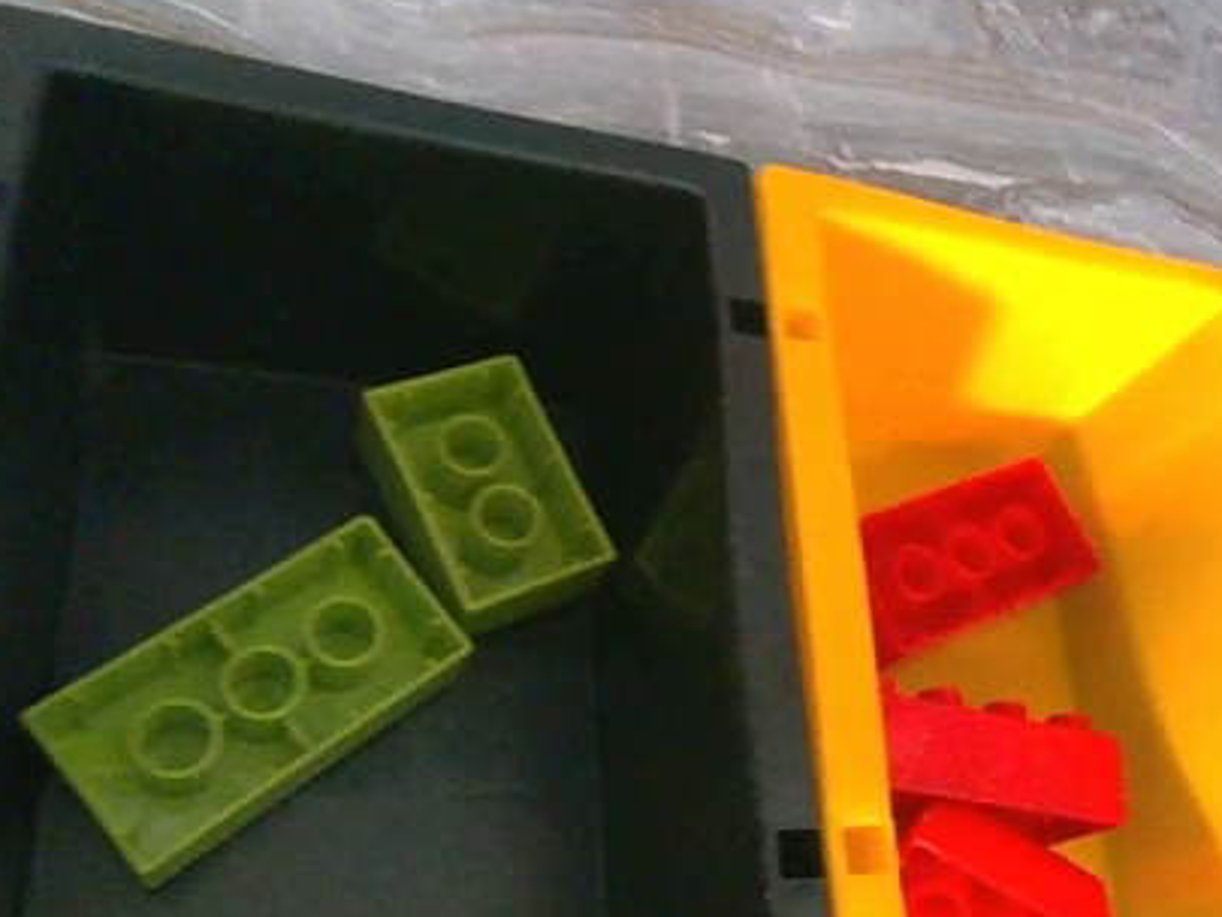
Which half of the frame is the worse place to drop a tool that must not touch the part of the black bin @ x=194, y=242, right or left?
=> left
Should the camera pan left to bring the orange-yellow plastic bin @ x=951, y=342 to the centre of the shot?
=> no
